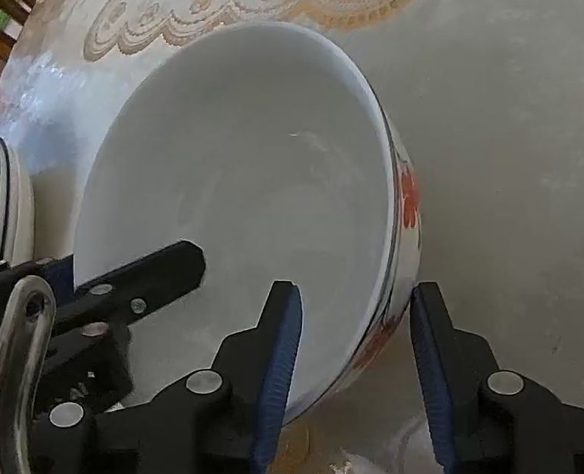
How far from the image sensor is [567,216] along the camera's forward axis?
12.8 centimetres

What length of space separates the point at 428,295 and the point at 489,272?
0.141 feet

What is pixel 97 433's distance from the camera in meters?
0.076

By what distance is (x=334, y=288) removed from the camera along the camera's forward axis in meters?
0.154

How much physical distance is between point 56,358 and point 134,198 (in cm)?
8.5

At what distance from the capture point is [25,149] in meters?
0.369

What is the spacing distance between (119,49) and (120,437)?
0.303 metres

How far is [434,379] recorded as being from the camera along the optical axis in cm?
8.5

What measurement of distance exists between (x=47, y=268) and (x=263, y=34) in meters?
0.117

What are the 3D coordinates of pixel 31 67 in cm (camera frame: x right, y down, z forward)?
(-29.0, -16.9, 42.1)

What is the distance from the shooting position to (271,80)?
0.147 m

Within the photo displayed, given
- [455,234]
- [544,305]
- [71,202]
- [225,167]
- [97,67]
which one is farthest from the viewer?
[97,67]

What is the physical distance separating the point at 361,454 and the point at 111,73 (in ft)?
0.947

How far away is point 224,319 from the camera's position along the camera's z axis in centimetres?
17.1

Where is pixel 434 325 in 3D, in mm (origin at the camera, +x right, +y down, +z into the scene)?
(31, 20, 98)

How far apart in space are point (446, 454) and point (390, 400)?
3.18 inches

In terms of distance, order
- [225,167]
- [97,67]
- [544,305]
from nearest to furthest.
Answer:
[544,305] → [225,167] → [97,67]

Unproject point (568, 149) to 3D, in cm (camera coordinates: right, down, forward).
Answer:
(9.1, -2.7, 13.1)

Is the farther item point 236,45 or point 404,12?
point 404,12

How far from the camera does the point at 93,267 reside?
0.534 feet

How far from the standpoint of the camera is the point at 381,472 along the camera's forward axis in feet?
0.481

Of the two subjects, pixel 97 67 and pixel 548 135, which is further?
pixel 97 67
